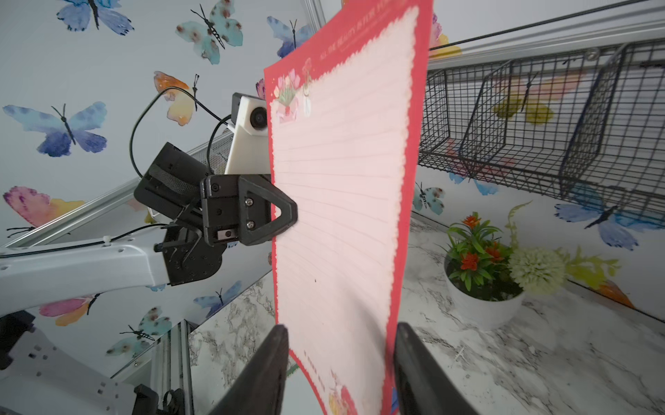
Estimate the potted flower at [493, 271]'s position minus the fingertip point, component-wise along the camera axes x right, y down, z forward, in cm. (25.2, 4.7, 27.4)
